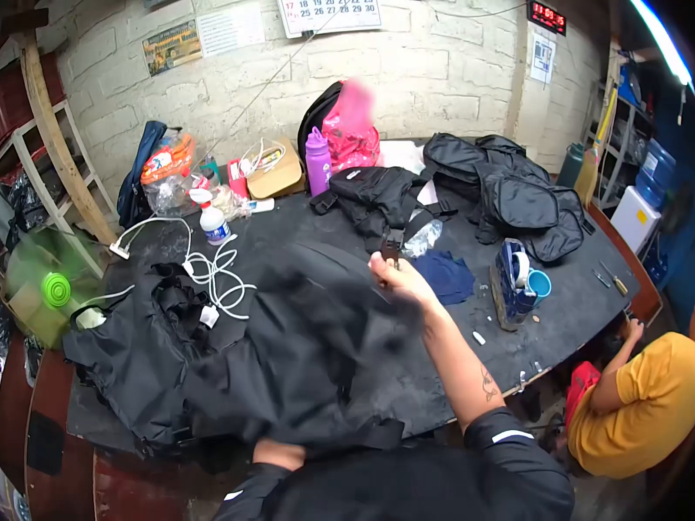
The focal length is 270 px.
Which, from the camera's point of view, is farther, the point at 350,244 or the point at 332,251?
the point at 350,244

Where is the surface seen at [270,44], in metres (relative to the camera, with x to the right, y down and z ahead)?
(-0.302, -0.924, 0.828)

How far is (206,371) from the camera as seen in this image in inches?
11.53

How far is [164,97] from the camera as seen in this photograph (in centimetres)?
84.3

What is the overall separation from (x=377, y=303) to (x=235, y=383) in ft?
0.706

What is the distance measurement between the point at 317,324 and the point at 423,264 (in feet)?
1.520

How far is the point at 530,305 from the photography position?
0.500 meters

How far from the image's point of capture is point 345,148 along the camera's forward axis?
0.835 m

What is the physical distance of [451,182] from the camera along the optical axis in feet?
2.915

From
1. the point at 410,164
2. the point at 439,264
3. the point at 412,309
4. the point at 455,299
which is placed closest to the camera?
the point at 412,309

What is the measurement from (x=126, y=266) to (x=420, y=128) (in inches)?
58.06

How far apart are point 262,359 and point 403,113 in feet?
4.267

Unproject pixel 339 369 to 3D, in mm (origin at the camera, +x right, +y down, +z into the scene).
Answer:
(-9, 145, 336)

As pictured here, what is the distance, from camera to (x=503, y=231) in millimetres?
745

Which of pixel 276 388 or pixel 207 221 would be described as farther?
pixel 207 221

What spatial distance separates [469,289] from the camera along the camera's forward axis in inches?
25.18

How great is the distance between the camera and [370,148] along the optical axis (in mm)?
899

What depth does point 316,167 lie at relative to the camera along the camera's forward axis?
80.6 cm

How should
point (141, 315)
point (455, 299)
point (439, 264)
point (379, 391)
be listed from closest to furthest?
point (141, 315) → point (379, 391) → point (455, 299) → point (439, 264)

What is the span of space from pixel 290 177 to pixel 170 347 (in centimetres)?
66.8

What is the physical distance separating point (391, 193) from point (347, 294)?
488mm

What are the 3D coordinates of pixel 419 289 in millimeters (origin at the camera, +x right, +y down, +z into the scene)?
(95, 38, 344)

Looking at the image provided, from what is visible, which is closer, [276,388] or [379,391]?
[276,388]
